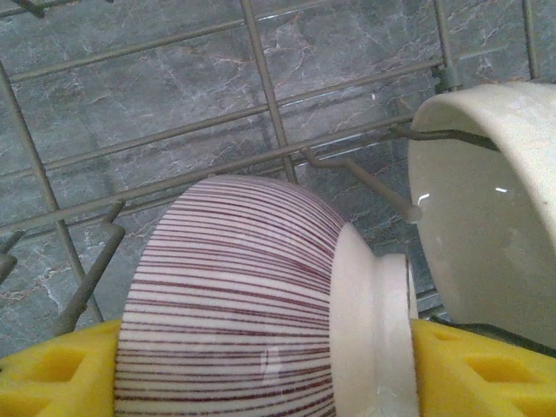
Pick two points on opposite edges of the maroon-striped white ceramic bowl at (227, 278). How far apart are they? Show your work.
True span ≈ 6.5 cm
Edge pixels: (128, 296), (408, 296)
Span in pixels = 408 − 128 = 280 px
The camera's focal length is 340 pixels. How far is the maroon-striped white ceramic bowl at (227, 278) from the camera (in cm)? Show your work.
Distance from the camera = focal length × true span ÷ span in pixels = 340 × 6.5 ÷ 280 = 7.9 cm
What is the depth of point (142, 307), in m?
0.072
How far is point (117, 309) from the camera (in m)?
0.197
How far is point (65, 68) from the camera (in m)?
0.176
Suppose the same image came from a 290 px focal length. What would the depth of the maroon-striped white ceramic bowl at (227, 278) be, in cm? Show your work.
Distance from the camera = focal length × true span ÷ span in pixels = 290 × 6.5 ÷ 280 = 6.7 cm
